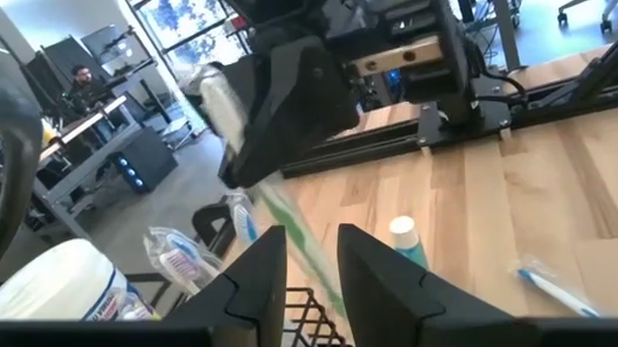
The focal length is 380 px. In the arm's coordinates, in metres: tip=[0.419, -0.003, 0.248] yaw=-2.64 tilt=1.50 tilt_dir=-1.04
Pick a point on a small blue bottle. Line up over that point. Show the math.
Small blue bottle: pixel (407, 240)
Going straight down, the gripper lands: below the picture
Error right in the picture ≈ 0.033 m
Error up in the picture ≈ 0.186 m
Picture right, in the arm's axes = (cos(yaw), sin(yaw)) = (cos(-2.64), sin(-2.64)) = (-0.877, -0.481)
Picture up, in the arm's axes = (-sin(yaw), cos(yaw)) = (0.481, -0.877)
Move = error right * picture right + error up * picture up = 0.033 * (-0.877, -0.481) + 0.186 * (0.481, -0.877) = (0.061, -0.179) m
Goal = tip + move = (0.419, -0.003) + (0.061, -0.179) = (0.480, -0.182) m
Length of the move = sqrt(0.061^2 + (-0.179)^2) = 0.189 m
Already lined up (within 0.02 m)? 0.189 >= 0.02, so no
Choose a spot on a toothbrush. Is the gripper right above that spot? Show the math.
Toothbrush: pixel (530, 277)
Going straight down, the gripper lands: below the picture
Error right in the picture ≈ 0.120 m
Error up in the picture ≈ 0.168 m
Picture right, in the arm's axes = (cos(yaw), sin(yaw)) = (cos(-2.64), sin(-2.64)) = (-0.877, -0.481)
Picture up, in the arm's axes = (-sin(yaw), cos(yaw)) = (0.481, -0.877)
Move = error right * picture right + error up * picture up = 0.120 * (-0.877, -0.481) + 0.168 * (0.481, -0.877) = (-0.024, -0.205) m
Goal = tip + move = (0.419, -0.003) + (-0.024, -0.205) = (0.395, -0.208) m
Length of the move = sqrt((-0.024)^2 + (-0.205)^2) = 0.206 m
Lined up (within 0.02 m)? 0.206 >= 0.02, so no
